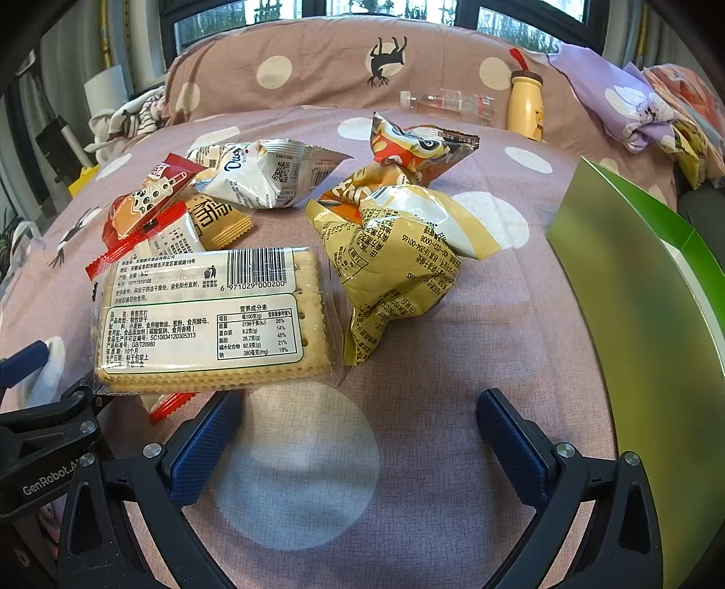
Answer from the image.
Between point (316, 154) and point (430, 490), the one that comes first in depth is point (430, 490).
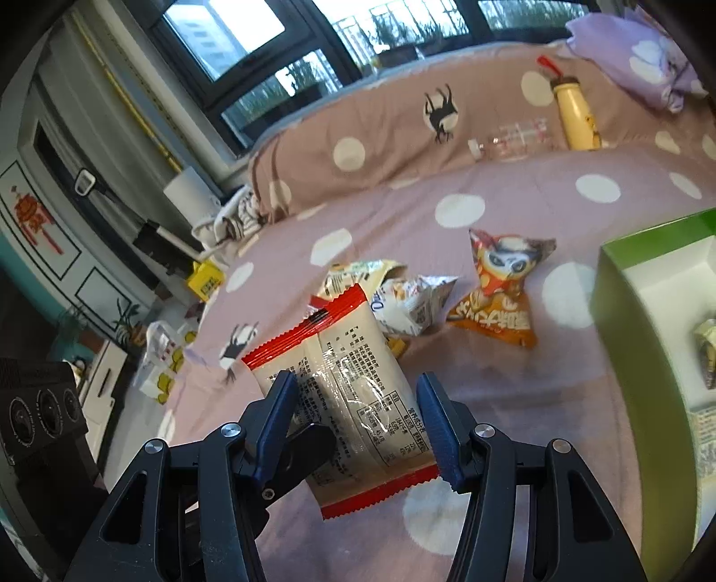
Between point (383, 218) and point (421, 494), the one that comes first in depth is point (421, 494).
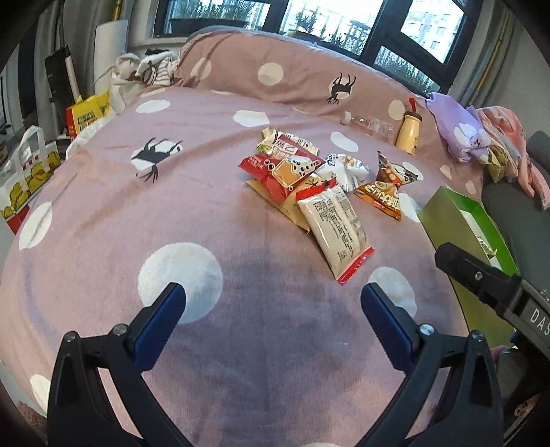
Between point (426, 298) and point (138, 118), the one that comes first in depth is point (426, 298).
